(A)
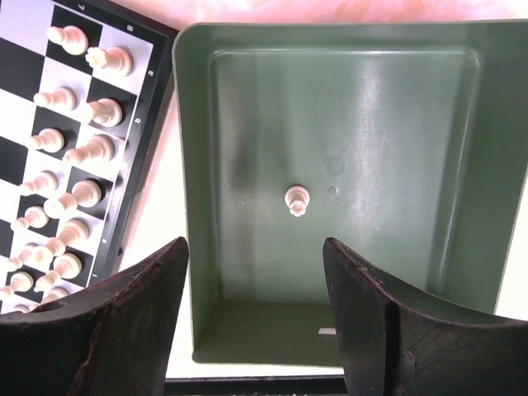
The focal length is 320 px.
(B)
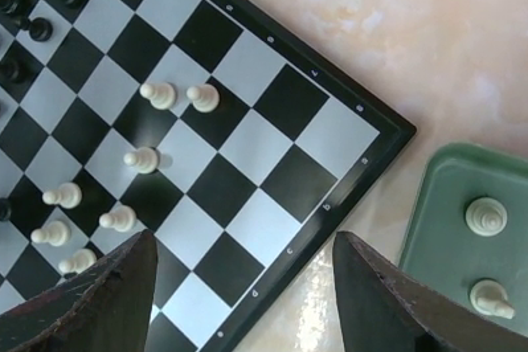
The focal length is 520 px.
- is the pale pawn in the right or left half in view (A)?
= left
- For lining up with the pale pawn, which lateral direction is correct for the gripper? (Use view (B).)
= left
